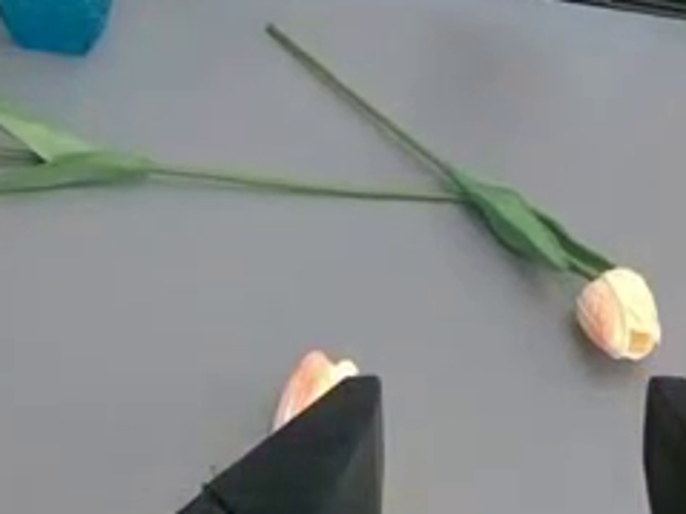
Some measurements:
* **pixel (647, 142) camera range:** 0.54 m
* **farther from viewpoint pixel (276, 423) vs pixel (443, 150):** pixel (443, 150)
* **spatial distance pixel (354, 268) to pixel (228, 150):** 0.11 m
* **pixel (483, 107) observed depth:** 0.55 m
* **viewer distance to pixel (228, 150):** 0.50 m
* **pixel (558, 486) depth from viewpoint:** 0.37 m
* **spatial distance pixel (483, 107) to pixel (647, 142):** 0.10 m
